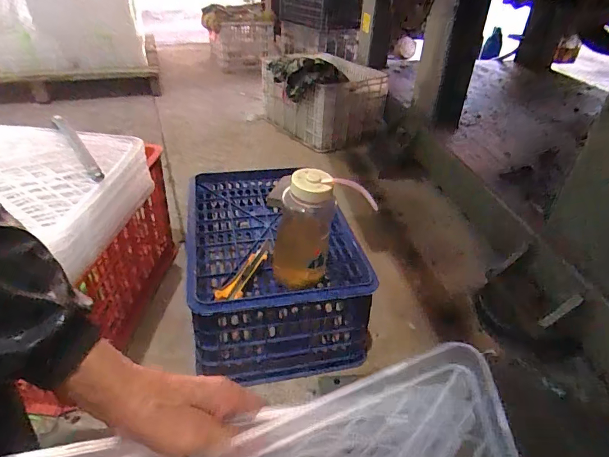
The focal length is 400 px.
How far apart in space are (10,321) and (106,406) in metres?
0.087

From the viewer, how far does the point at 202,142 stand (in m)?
1.747

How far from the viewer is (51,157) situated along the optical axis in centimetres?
67.8

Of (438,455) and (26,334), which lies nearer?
(26,334)

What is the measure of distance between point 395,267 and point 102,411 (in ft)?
2.600

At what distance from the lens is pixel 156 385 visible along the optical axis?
30.2cm

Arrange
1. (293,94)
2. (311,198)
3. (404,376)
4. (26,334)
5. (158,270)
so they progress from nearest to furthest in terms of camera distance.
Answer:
(26,334), (404,376), (311,198), (158,270), (293,94)

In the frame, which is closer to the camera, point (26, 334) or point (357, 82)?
point (26, 334)

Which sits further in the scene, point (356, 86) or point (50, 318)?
point (356, 86)

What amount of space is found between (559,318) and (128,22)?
2158 millimetres

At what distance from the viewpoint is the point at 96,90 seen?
6.462 feet

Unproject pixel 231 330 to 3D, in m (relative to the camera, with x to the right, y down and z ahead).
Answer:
(-0.119, 0.166, 0.653)

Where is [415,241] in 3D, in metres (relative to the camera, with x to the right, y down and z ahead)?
(0.323, 0.038, 1.169)

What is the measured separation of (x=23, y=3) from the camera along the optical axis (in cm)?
186.1

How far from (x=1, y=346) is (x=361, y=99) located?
1529mm

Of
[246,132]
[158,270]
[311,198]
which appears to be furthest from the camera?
[246,132]

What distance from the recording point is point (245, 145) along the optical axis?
67.97 inches

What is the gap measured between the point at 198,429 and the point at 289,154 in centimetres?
146.7

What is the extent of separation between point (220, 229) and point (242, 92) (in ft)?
5.070

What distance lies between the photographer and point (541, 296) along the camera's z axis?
81.1 cm

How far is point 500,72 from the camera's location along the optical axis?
1.915m

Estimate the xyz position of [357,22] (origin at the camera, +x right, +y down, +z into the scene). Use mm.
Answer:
(310, -1195, 2323)

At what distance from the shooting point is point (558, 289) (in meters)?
0.798
